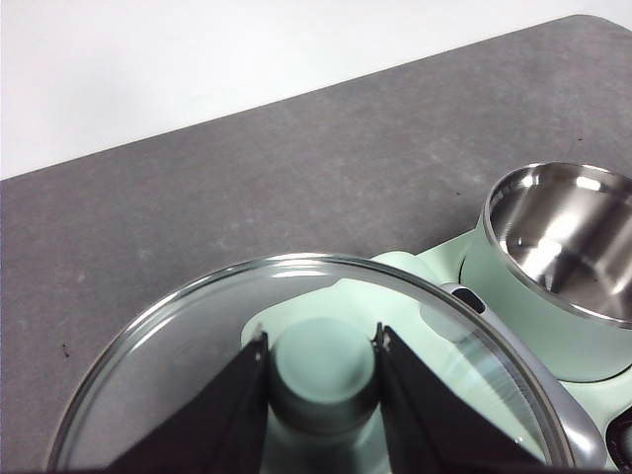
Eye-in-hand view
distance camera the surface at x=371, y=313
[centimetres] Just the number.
18.6
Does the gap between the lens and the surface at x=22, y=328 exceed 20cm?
Yes.
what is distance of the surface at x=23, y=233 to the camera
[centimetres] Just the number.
49.9
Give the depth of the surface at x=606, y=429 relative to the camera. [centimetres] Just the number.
31.7
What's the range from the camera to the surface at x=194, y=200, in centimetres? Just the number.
54.0
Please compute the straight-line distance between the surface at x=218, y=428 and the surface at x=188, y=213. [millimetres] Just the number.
473
